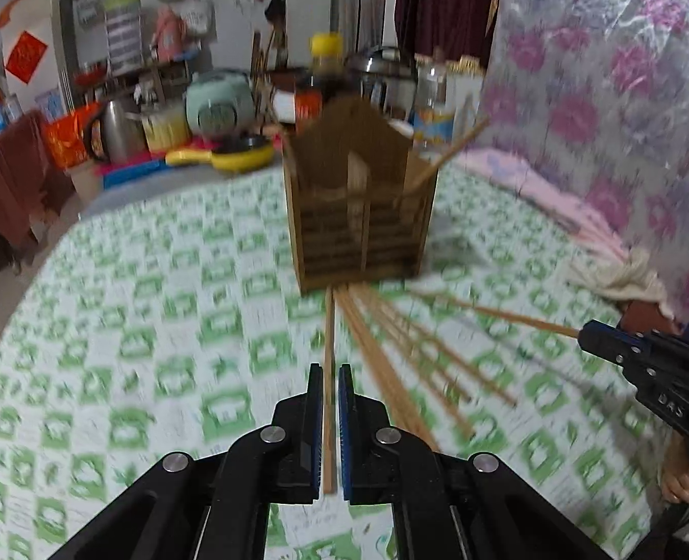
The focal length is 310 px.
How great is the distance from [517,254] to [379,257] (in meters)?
0.234

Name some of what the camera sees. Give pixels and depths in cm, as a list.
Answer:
- slatted wooden utensil holder (360, 203): 29.0 cm
- single wooden chopstick (328, 335): 29.7 cm

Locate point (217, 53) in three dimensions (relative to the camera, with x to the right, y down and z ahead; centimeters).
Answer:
(-90.0, -167.7, 171.7)

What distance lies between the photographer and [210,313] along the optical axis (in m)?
0.310

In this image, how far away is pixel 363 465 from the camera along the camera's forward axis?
0.233ft

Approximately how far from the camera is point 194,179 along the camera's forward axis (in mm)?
623

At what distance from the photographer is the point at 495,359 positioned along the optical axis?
0.278 m

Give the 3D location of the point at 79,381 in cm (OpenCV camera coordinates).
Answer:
(-27.0, 10.1, 22.3)

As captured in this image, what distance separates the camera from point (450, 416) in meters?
0.233

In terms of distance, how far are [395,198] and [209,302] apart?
225mm

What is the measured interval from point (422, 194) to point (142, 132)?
951 millimetres

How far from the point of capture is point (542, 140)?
55.3 centimetres

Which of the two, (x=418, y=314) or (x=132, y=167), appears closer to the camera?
(x=418, y=314)

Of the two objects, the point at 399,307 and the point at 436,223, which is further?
the point at 436,223

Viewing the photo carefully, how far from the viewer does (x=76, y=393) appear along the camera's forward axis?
0.211 meters

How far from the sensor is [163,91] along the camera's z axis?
1.503 m

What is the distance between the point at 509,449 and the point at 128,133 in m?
1.147

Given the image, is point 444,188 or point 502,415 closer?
point 502,415
